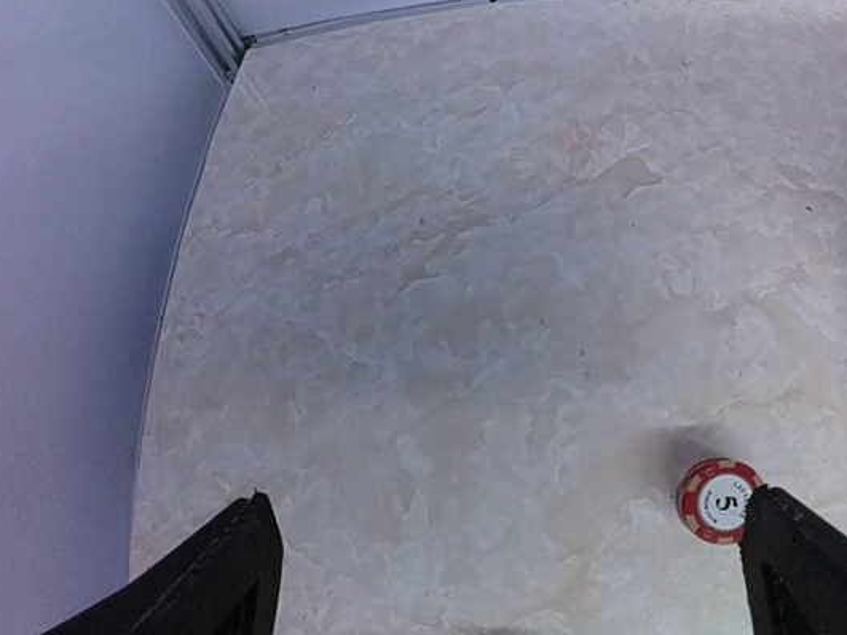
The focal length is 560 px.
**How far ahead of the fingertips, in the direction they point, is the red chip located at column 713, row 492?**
94 mm

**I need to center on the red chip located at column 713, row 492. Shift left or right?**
right

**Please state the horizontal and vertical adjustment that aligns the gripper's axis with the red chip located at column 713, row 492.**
right 96 mm, down 111 mm

